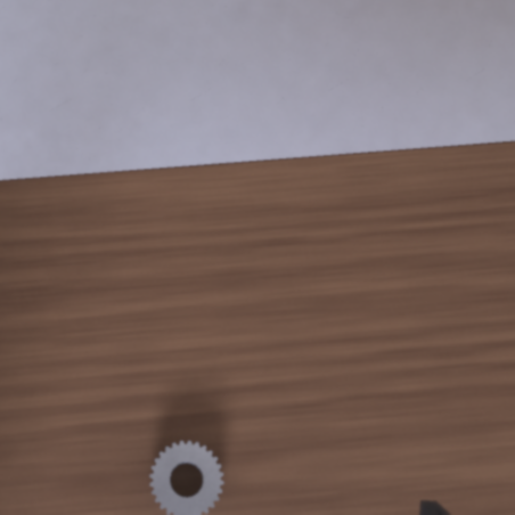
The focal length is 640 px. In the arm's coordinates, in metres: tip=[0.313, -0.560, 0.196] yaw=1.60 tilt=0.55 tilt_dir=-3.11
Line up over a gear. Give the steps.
Gear: pixel (205, 468)
Where the gripper would land: (152, 501)
Offset right in the image ~ 0.018 m
Offset up in the image ~ 0.011 m
Image right, in the arm's axes = (cos(yaw), sin(yaw)) = (cos(1.60), sin(1.60)) = (-0.029, 1.000)
Image up, in the arm's axes = (-sin(yaw), cos(yaw)) = (-1.000, -0.029)
Move = offset right * image right + offset up * image up = 0.018 * (-0.029, 1.000) + 0.011 * (-1.000, -0.029) = (-0.012, 0.018) m
Target = tip + move = (0.313, -0.560) + (-0.012, 0.018) = (0.301, -0.542) m
Length of the move = sqrt((-0.012)**2 + 0.018**2) = 0.022 m
Lined up before moving (within 0.02 m)? 0.022 >= 0.02, so no
